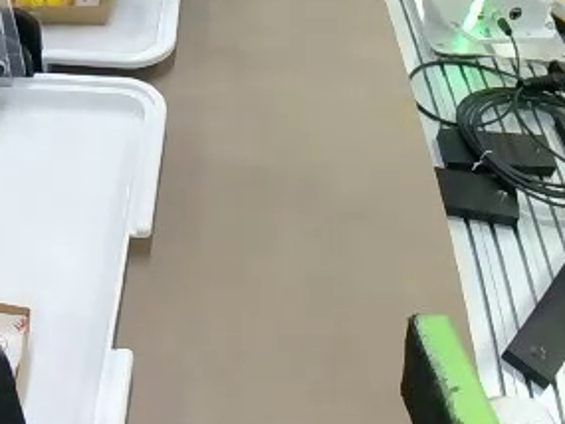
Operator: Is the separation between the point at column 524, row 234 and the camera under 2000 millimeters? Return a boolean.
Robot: True
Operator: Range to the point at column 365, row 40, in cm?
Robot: Looks like 76.6 centimeters.
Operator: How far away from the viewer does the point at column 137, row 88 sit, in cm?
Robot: Maybe 62.5 centimeters.
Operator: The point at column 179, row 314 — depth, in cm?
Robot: The point at column 179, row 314 sits about 50.9 centimeters away.
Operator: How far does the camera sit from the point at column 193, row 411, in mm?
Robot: Its depth is about 461 millimeters.
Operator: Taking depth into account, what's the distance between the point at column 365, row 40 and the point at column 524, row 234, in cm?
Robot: Somewhere around 28.7 centimeters.
